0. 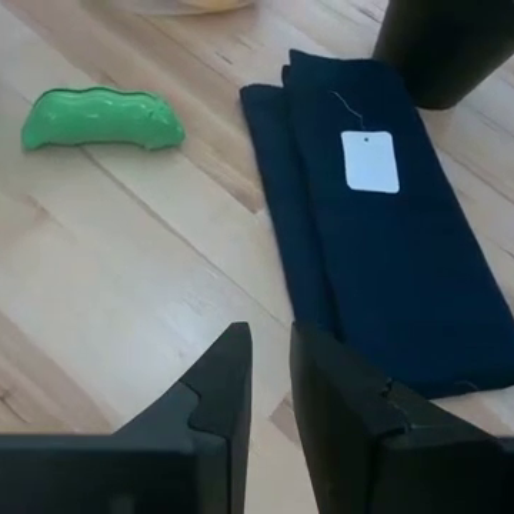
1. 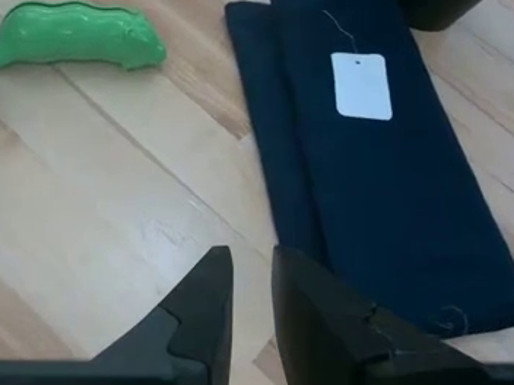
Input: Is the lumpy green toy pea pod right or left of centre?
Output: Left.
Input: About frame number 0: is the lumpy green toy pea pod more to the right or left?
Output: Left.
